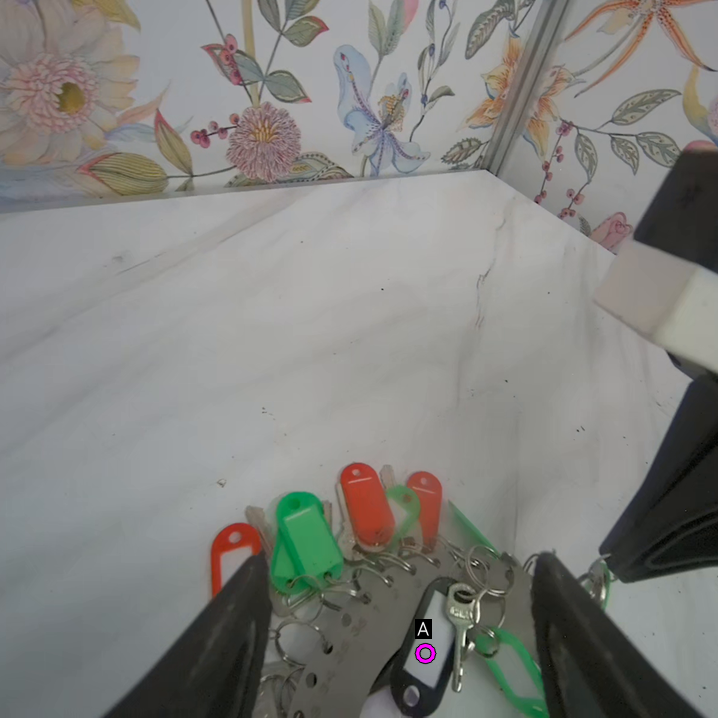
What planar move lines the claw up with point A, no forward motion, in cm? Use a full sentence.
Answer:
Aiming the tool tip at point A without moving forward requires 1.1 centimeters to the right and 9.6 centimeters down.
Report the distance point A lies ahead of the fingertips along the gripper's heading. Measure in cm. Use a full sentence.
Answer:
Projected onto the approach axis, the distance from the fingertips to point A comes to 3.7 centimeters.
